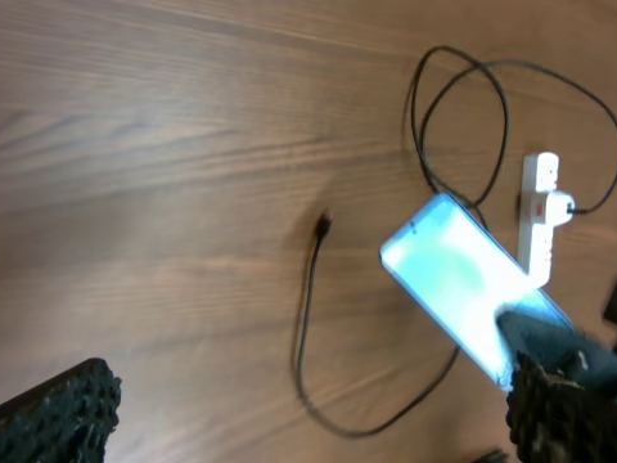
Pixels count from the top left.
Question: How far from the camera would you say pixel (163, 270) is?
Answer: The camera is 37.5 cm from pixel (163, 270).

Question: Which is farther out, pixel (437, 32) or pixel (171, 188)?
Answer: That's pixel (437, 32).

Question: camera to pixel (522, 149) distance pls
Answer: That's 62.3 cm.

